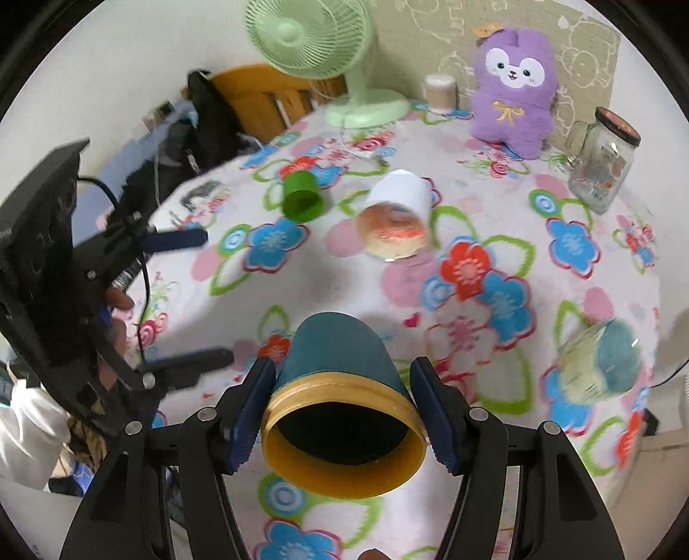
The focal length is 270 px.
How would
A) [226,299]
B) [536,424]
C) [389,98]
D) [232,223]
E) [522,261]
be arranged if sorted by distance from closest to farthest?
[536,424] < [522,261] < [226,299] < [232,223] < [389,98]

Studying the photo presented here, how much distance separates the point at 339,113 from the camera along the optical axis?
421 millimetres

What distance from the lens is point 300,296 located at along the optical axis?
0.27m

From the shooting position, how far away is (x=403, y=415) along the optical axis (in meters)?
0.08

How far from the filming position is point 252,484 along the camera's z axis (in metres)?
0.19

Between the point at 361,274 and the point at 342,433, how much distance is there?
17.5 cm

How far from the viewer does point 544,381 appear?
177mm

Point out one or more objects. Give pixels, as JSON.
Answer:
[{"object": "yellow-teal cup", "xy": [603, 362]}]

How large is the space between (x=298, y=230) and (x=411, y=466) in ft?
0.94

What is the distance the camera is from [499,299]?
8.73 inches

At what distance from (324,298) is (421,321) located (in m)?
0.10

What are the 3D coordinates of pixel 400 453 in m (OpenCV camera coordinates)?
(0.026, 0.073, 0.104)

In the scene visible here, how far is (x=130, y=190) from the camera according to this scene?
2.698 ft

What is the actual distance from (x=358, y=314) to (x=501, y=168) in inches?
11.59

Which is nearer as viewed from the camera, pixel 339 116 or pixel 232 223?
pixel 232 223

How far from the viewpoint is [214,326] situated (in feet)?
0.93

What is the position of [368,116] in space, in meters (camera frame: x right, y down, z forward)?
(0.046, -0.321, 0.398)

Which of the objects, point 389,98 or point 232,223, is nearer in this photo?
point 232,223
